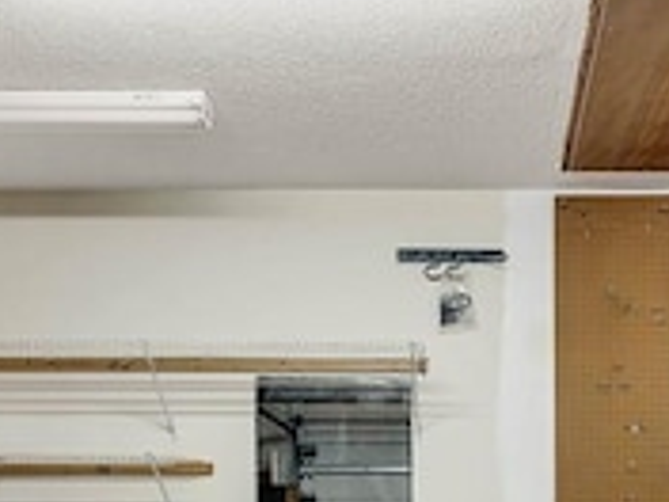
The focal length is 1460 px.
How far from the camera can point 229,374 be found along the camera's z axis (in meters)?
5.25

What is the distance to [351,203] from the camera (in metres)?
5.32

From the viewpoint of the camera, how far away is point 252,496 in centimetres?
521

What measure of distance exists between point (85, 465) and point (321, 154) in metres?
1.45

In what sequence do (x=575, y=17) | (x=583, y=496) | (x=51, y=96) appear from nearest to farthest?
(x=575, y=17) < (x=51, y=96) < (x=583, y=496)

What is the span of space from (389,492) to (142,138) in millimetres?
1546

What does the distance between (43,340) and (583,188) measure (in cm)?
201

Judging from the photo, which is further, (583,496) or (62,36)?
(583,496)

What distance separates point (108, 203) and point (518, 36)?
2.30m

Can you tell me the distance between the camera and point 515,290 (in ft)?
17.1

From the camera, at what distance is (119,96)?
4.03 meters

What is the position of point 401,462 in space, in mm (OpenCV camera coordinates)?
(241, 758, 5179)

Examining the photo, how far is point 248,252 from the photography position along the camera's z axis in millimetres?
5335

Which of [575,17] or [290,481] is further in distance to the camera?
[290,481]

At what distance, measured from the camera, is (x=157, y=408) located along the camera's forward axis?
529 cm

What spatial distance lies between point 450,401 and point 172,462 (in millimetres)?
1010

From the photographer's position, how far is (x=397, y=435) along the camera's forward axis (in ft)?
17.0

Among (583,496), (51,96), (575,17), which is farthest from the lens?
(583,496)

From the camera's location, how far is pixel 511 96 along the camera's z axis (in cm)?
408

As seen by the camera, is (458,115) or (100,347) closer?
(458,115)

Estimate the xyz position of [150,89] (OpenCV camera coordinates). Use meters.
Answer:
(-0.49, -0.43, 4.05)

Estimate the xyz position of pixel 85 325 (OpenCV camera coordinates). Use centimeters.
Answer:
(-89, 27, 536)

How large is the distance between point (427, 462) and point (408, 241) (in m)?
0.80
